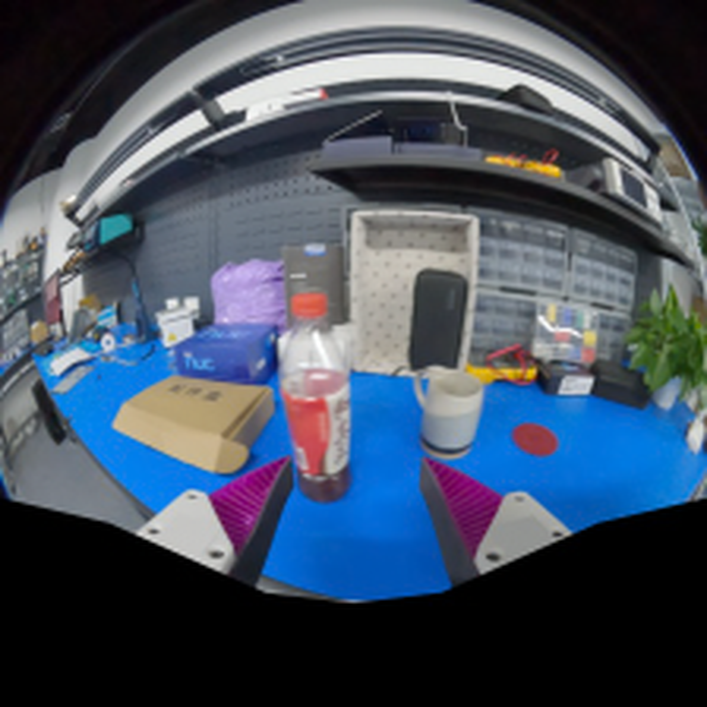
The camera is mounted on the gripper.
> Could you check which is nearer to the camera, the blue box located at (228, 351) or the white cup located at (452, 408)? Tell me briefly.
The white cup is nearer.
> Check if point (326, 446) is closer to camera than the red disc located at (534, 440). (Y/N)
Y
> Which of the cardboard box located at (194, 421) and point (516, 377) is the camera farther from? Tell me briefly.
Point (516, 377) is further.
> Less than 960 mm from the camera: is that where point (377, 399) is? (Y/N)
Y
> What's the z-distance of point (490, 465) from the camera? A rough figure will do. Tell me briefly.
Roughly 330 mm from the viewpoint.
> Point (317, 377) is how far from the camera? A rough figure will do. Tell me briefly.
The depth is 227 mm.
